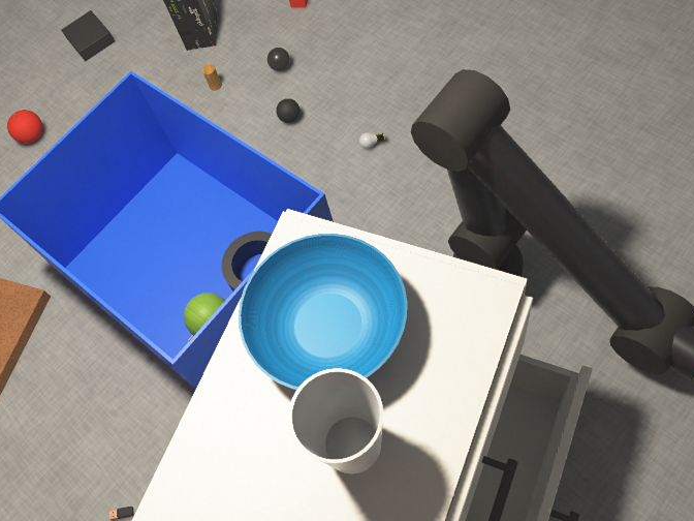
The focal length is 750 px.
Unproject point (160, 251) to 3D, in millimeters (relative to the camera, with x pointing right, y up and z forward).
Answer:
(-316, 15, 1266)

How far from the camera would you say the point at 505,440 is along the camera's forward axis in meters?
1.044

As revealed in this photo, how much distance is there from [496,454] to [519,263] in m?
0.282

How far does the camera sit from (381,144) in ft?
4.282

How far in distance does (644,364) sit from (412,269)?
0.387 metres

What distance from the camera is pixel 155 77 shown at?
1.449 m

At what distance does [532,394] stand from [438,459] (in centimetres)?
36.0

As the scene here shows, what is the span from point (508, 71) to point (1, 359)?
981mm

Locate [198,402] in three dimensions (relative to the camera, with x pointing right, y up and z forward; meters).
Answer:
(-0.160, -0.153, 0.808)

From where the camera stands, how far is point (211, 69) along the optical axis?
4.508 feet

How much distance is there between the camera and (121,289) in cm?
124.3

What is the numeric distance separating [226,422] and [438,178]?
623mm

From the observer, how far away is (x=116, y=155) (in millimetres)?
1232

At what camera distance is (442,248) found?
1.200 meters

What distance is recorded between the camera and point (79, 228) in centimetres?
125.4

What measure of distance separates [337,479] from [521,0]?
100.8cm

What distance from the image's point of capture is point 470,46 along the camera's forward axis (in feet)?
4.507

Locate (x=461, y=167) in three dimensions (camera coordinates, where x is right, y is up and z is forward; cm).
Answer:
(13.1, 10.6, 87.6)
